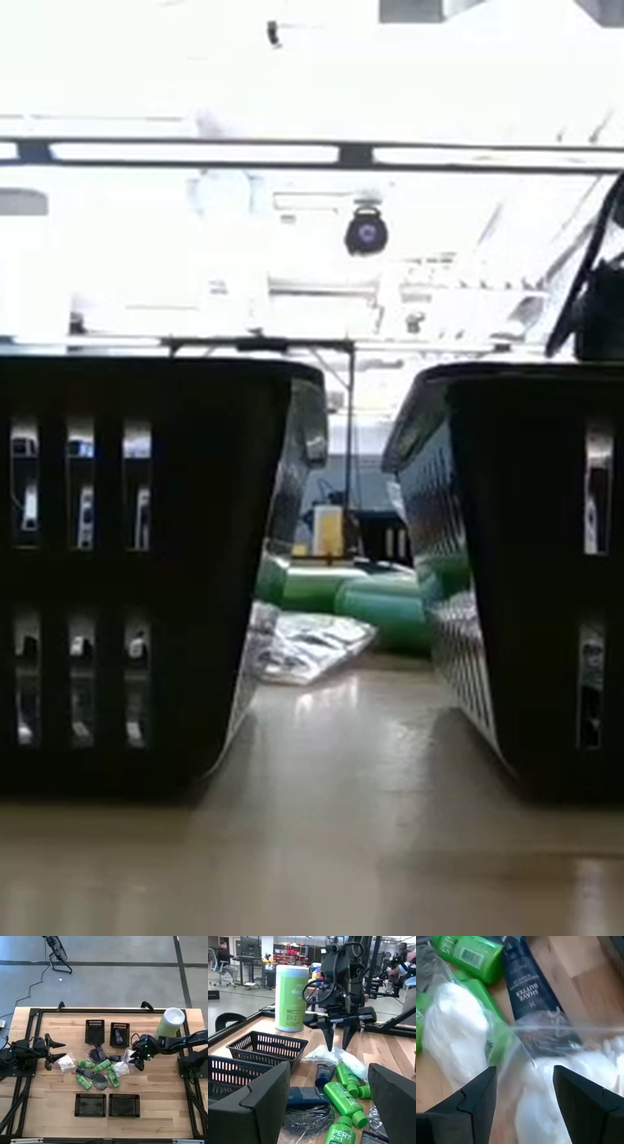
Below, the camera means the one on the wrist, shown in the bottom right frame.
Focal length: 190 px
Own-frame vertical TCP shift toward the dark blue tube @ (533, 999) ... up
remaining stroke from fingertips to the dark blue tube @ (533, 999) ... 2 inches
